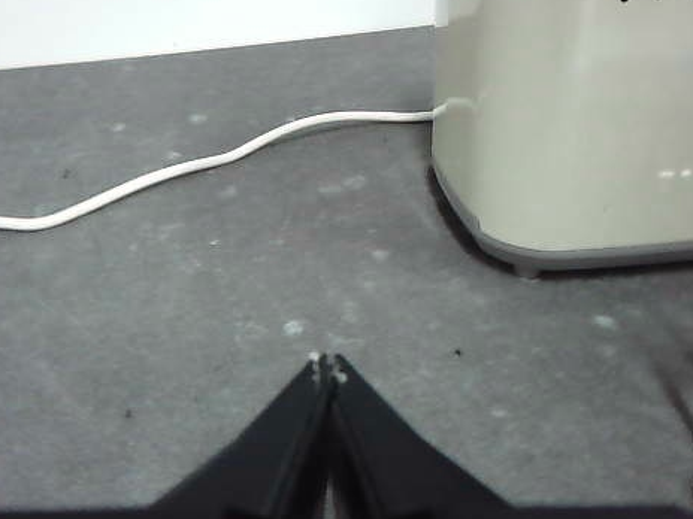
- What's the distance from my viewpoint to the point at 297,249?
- 38.6cm.
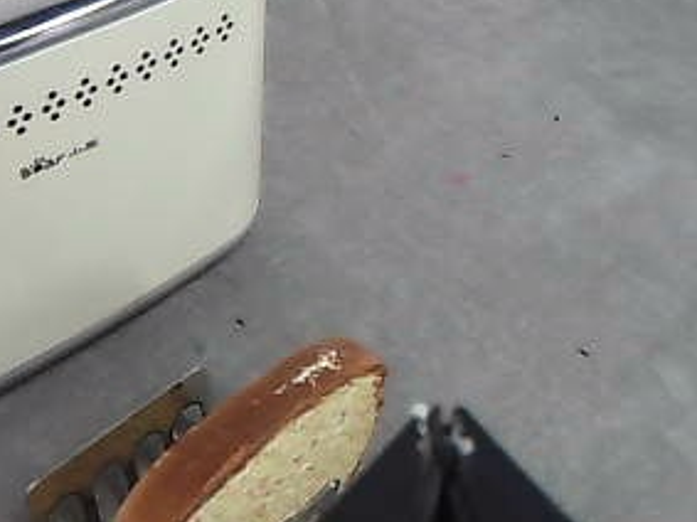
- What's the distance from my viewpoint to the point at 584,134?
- 66.2cm.
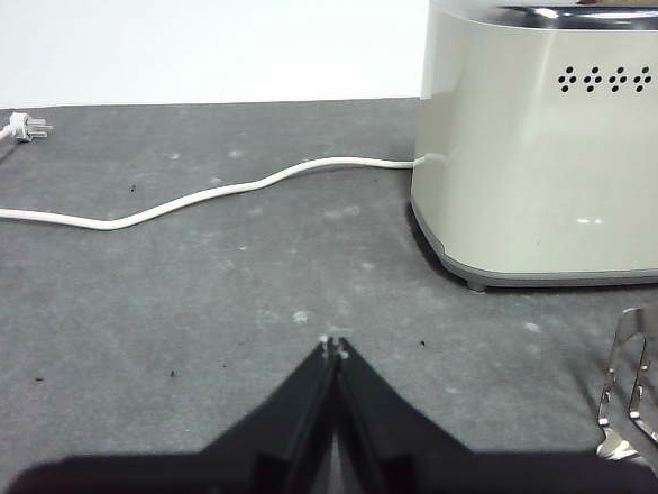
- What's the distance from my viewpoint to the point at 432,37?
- 32.9cm.
